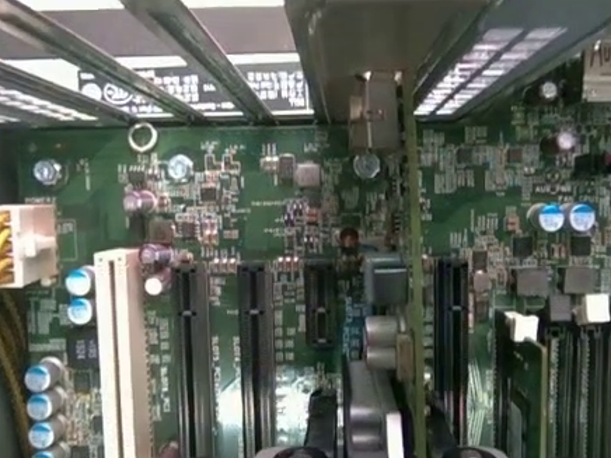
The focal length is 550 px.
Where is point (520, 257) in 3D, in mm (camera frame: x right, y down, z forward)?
(68, 9, 171)

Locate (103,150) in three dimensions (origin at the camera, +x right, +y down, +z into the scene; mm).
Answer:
(-63, -24, 177)

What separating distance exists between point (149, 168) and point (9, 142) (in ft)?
0.144

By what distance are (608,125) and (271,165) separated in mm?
107

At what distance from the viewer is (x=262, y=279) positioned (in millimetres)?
174

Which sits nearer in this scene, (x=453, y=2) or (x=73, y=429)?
(x=453, y=2)

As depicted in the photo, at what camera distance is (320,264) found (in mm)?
169

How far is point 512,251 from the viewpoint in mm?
171

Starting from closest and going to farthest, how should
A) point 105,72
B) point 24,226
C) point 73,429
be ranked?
point 105,72 < point 24,226 < point 73,429

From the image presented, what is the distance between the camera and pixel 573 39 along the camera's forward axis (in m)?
0.083

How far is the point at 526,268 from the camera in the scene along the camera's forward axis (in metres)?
0.168

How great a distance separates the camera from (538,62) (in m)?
0.098

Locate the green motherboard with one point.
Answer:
(245, 219)

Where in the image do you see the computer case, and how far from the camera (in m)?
(23, 79), 0.114 m

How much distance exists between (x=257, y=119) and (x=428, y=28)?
9.3 centimetres

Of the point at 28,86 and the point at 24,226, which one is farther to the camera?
the point at 24,226

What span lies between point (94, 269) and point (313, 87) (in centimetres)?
9.4

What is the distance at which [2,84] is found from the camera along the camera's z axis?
0.117 metres

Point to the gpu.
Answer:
(388, 320)

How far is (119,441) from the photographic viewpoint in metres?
0.169
